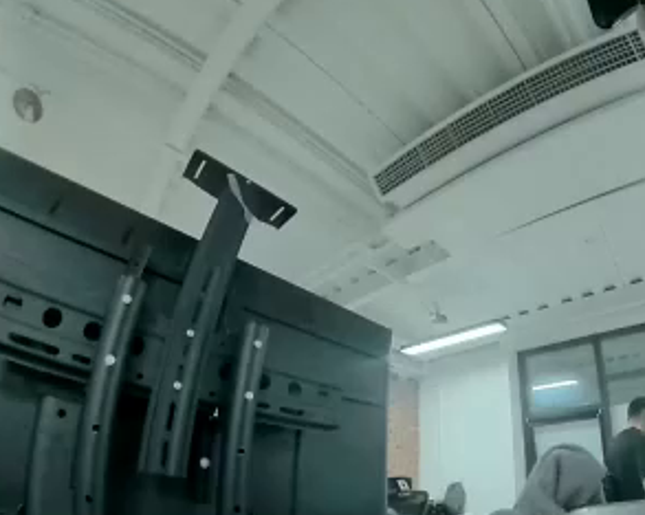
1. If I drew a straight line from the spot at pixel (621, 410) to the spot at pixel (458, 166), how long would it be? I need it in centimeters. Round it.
~302 cm
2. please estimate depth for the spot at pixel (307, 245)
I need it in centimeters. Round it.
The depth is 283 cm.
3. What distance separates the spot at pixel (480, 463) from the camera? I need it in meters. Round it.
Estimated at 2.92 m.
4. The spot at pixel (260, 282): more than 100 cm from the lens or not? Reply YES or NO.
NO
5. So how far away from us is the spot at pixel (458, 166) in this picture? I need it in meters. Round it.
1.60 m, roughly.
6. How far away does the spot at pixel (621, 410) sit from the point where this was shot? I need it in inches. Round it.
Around 85 in.
